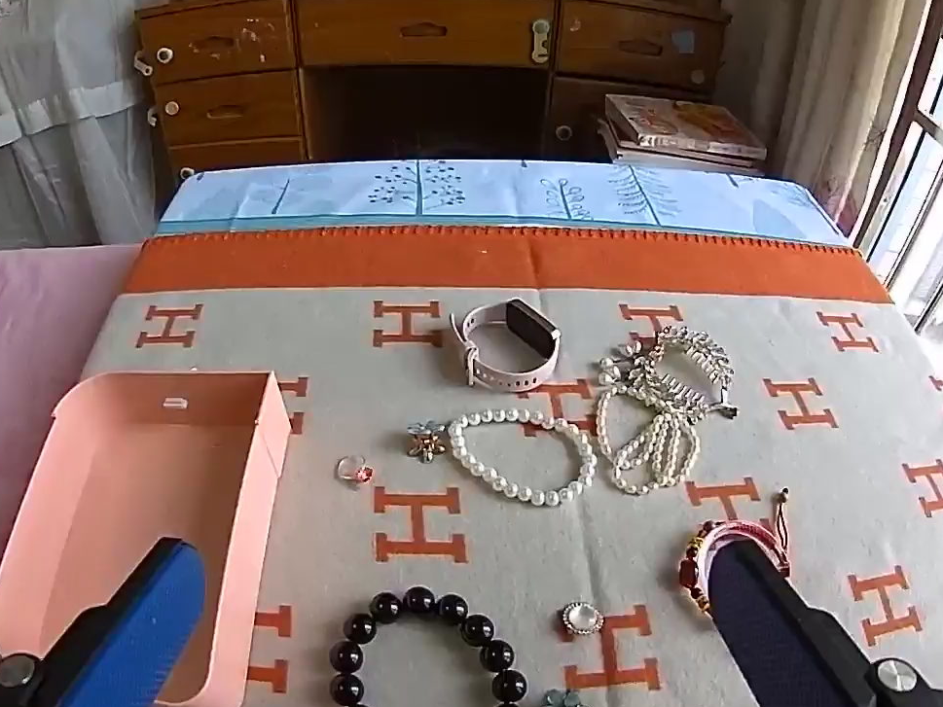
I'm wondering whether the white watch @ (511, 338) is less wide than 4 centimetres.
No.
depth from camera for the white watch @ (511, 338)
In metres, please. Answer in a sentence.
From the viewpoint of this photo, the white watch @ (511, 338) is 0.39 metres away.
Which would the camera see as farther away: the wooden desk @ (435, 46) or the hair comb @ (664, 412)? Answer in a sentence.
Between the wooden desk @ (435, 46) and the hair comb @ (664, 412), the object deeper in the scene is the wooden desk.
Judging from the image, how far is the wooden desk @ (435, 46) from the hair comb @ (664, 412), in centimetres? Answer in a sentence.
The direct distance between the wooden desk @ (435, 46) and the hair comb @ (664, 412) works out to 94 centimetres.
